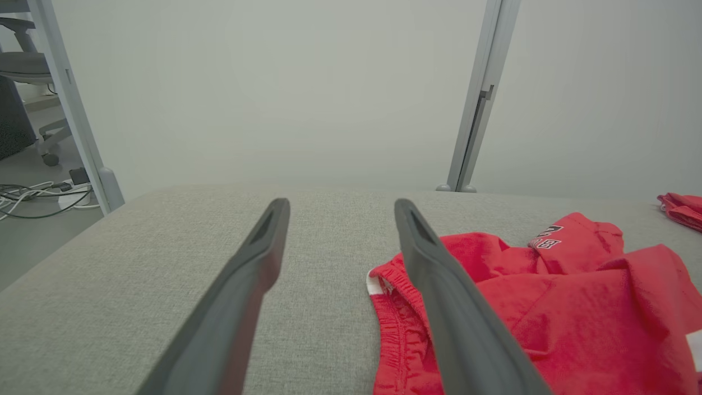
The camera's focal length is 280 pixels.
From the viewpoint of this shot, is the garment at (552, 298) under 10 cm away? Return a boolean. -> false
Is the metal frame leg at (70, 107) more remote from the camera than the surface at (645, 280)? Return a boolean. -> true
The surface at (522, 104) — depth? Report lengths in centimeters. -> approximately 64.6 cm
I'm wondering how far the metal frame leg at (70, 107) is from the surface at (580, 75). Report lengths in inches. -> approximately 51.0 in
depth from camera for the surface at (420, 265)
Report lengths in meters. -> approximately 0.080 m
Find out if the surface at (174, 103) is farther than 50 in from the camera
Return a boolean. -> false
